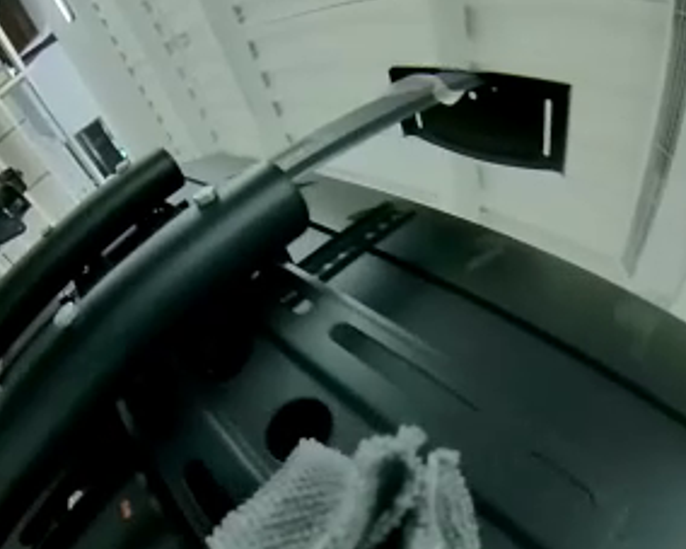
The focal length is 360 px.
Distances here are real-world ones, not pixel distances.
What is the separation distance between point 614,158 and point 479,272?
140.7 centimetres

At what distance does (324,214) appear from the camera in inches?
18.03

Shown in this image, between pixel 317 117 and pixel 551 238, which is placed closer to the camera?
pixel 551 238

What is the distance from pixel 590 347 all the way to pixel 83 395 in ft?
1.019

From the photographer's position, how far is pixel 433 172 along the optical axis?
6.991ft

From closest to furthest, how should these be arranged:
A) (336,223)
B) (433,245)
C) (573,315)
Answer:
(573,315) < (433,245) < (336,223)

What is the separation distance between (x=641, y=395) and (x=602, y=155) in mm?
1496

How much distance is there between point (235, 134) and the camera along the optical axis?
3.766 m

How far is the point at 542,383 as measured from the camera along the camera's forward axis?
0.208 metres

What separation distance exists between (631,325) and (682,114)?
3.276ft

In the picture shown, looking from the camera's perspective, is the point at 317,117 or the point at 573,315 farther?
the point at 317,117

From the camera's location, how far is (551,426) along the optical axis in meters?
0.181

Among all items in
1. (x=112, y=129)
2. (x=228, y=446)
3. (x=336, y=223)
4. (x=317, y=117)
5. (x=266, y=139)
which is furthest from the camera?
(x=112, y=129)

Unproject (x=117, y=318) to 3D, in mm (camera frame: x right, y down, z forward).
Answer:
(-108, 14, 167)

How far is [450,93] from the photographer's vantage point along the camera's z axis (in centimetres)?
37.4

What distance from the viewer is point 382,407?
0.135 m

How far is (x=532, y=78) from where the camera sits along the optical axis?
1.231 ft

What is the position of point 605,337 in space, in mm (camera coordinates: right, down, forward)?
(195, 35, 232)

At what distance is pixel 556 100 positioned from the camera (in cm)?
36.6

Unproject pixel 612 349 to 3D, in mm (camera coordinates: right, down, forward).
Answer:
(193, 41, 219)

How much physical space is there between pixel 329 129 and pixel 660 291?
1.370 metres

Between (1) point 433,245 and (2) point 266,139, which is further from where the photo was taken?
(2) point 266,139

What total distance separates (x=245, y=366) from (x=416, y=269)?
200mm
